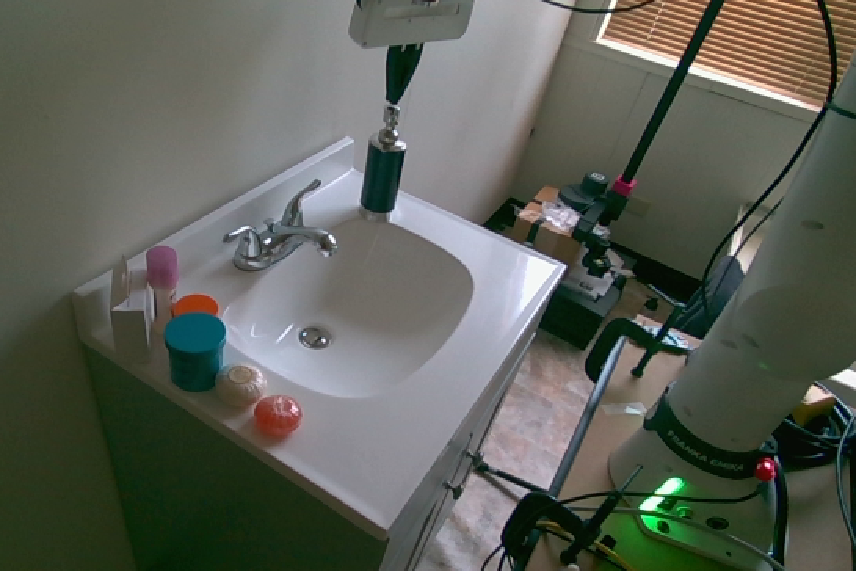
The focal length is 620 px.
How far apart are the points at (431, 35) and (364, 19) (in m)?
0.13
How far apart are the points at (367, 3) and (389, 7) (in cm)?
3.5
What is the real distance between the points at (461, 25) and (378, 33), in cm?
15.6
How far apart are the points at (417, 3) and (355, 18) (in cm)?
9.3
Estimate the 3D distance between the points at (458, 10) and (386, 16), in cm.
13.3
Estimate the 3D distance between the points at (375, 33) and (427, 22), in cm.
9.1
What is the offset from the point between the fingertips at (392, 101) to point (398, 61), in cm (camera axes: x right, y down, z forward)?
0.5, -3.6, -6.2
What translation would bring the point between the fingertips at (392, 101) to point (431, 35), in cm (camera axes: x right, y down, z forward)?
5.3, -7.1, -7.0
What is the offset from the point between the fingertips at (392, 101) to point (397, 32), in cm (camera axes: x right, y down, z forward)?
0.0, -5.7, -11.0
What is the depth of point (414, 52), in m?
0.92
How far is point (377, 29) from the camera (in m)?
0.84
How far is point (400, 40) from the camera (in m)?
0.88
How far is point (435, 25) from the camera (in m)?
0.90
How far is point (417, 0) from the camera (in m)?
0.84
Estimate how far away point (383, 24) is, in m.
0.84
